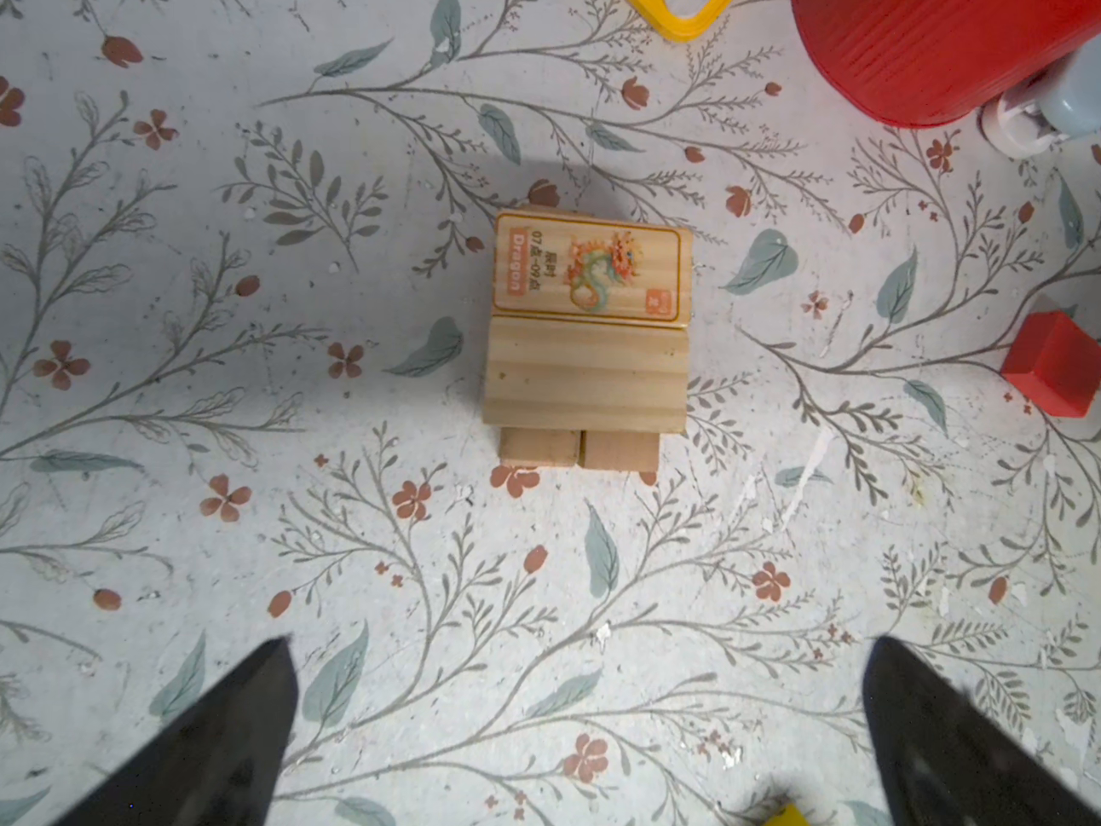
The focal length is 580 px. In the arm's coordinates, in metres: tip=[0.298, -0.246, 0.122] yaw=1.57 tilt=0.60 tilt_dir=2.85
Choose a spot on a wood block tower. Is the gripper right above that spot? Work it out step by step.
Wood block tower: pixel (587, 328)
Where the gripper would land: (511, 537)
Offset right in the picture ~ 0.018 m
Offset up in the picture ~ 0.063 m
Picture right, in the arm's axes = (cos(yaw), sin(yaw)) = (cos(1.57), sin(1.57)) = (0.001, 1.000)
Picture up, in the arm's axes = (-sin(yaw), cos(yaw)) = (-1.000, 0.001)
Move = offset right * picture right + offset up * picture up = 0.018 * (0.001, 1.000) + 0.063 * (-1.000, 0.001) = (-0.063, 0.018) m
Target = tip + move = (0.298, -0.246) + (-0.063, 0.018) = (0.235, -0.228) m
Distance to move = sqrt((-0.063)**2 + 0.018**2) = 0.066 m
Lined up (within 0.02 m)? 0.066 >= 0.02, so no
